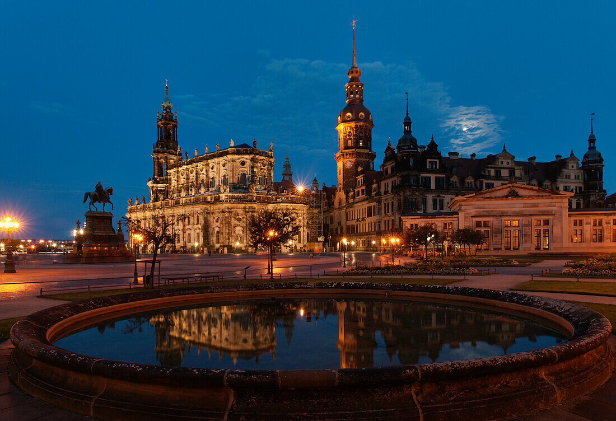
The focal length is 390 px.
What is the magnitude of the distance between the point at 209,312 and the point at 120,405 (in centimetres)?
943

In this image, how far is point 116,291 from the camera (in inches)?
813

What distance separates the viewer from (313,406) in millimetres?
5469

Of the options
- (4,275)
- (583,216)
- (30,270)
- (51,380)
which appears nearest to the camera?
(51,380)

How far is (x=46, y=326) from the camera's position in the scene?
10.2 m

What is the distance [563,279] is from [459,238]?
85.3 feet

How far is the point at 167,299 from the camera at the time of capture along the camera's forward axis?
1655 cm

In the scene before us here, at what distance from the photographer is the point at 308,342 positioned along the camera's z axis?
35.3ft

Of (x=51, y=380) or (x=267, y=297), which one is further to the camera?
(x=267, y=297)

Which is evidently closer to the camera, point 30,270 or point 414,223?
point 30,270

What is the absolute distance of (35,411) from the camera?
20.3ft

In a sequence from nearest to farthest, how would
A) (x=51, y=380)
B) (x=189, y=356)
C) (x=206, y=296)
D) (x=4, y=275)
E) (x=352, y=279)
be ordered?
1. (x=51, y=380)
2. (x=189, y=356)
3. (x=206, y=296)
4. (x=352, y=279)
5. (x=4, y=275)

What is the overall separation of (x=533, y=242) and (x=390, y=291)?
53193mm

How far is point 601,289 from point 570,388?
708 inches

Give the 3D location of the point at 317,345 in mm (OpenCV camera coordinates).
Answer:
(265, 3639, 10492)

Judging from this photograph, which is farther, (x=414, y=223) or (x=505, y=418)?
(x=414, y=223)

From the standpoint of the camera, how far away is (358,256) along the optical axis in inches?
2660

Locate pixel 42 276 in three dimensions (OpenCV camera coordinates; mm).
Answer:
(-21983, 5490, 32125)

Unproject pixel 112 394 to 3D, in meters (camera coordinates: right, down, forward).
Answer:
(-3.04, 2.87, 6.04)

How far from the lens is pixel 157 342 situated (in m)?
11.0

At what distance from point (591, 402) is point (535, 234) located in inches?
2473

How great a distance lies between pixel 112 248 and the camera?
189 ft

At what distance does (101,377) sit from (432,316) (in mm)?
11129
